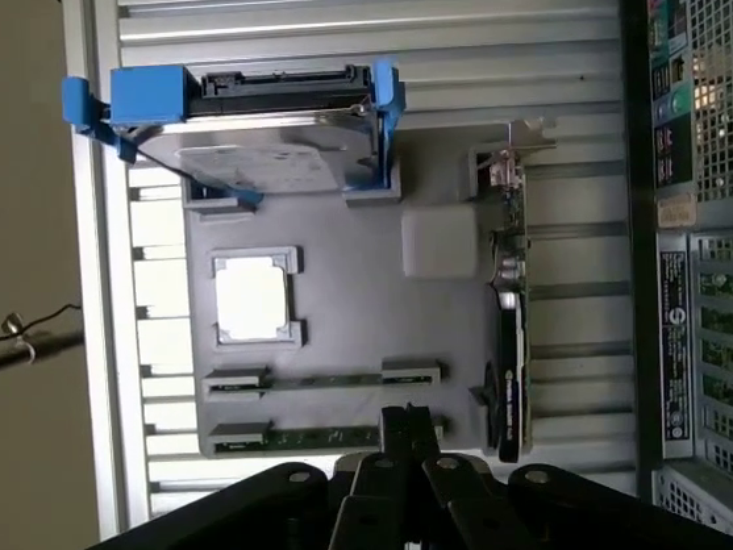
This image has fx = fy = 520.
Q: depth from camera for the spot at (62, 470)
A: 1.235 m
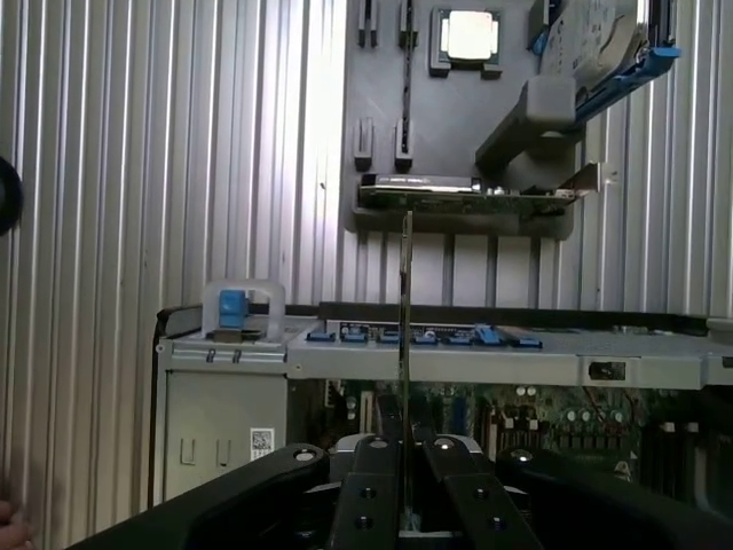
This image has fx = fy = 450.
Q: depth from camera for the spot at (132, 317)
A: 0.408 m
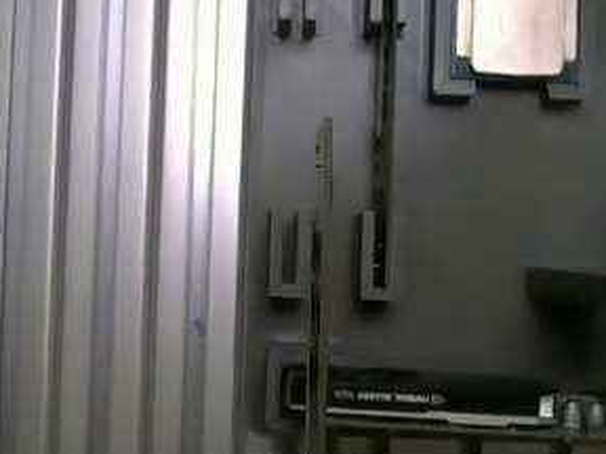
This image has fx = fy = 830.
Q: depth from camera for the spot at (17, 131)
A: 0.354 m
